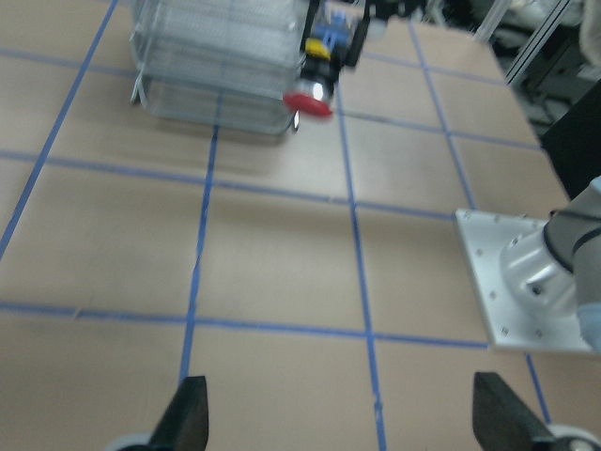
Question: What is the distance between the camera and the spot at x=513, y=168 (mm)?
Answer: The spot at x=513, y=168 sits about 913 mm away.

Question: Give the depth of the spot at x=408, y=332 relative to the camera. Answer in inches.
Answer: Looks like 24.3 in.

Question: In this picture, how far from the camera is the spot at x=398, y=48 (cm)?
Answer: It's roughly 108.9 cm from the lens.

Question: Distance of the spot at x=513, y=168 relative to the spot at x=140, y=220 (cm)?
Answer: About 74.3 cm, straight-line.

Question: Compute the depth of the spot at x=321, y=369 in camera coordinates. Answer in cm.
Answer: That's 55.2 cm.

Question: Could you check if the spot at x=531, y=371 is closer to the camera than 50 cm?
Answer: no

